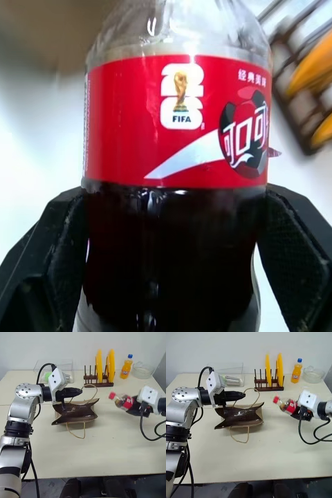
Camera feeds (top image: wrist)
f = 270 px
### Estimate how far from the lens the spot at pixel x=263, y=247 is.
0.088 meters

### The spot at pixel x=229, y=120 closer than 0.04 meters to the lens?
Nope

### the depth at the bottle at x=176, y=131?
0.068 meters

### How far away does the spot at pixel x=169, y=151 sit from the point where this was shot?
0.068 meters

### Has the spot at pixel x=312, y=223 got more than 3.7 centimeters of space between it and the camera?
Yep

